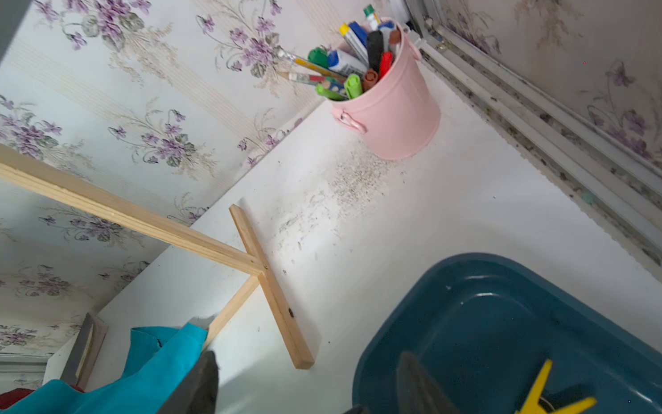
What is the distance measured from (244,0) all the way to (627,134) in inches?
17.80

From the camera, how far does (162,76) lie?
0.425m

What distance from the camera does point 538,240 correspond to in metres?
0.268

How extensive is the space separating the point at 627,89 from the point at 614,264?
0.138 metres

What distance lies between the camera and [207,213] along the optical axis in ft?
1.855

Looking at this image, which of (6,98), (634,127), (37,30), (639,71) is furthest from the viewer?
(6,98)

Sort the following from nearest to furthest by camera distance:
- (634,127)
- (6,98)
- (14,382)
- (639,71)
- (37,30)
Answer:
(639,71), (634,127), (37,30), (6,98), (14,382)

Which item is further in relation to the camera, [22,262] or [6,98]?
[22,262]

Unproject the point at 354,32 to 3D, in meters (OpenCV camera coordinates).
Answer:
(0.022, -0.163, 0.297)

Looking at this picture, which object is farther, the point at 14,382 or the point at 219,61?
the point at 14,382

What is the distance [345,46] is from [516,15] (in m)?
0.180

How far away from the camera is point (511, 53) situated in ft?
1.225

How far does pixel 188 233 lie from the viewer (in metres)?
0.319

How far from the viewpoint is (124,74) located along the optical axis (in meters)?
0.406

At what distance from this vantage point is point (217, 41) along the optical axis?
1.386ft

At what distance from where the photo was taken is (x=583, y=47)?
0.910 feet

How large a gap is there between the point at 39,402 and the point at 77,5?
0.450 metres

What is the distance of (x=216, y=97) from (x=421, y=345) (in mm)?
438

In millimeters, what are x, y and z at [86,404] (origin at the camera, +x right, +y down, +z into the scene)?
(-299, 225, 348)

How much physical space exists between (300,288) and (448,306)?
0.180 m

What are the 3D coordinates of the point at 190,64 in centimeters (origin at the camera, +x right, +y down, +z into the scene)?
(-21.3, -20.1, 43.0)

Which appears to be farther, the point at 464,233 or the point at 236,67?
the point at 236,67

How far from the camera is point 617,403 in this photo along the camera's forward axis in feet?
0.696
